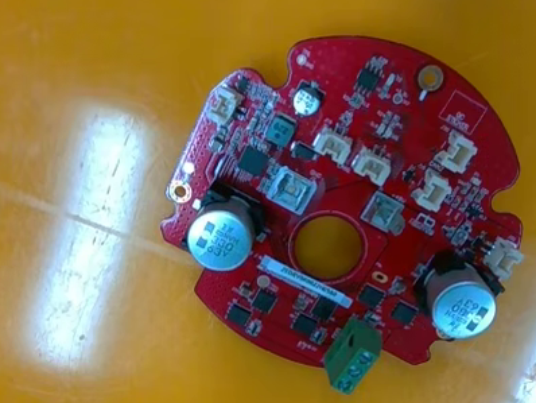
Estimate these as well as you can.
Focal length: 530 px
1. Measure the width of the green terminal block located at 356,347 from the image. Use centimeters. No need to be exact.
Approximately 2 centimeters.
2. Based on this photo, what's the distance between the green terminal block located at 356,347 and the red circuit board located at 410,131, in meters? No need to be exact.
I'd say 0.06 meters.
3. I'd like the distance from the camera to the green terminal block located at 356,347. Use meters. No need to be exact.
Around 0.14 meters.
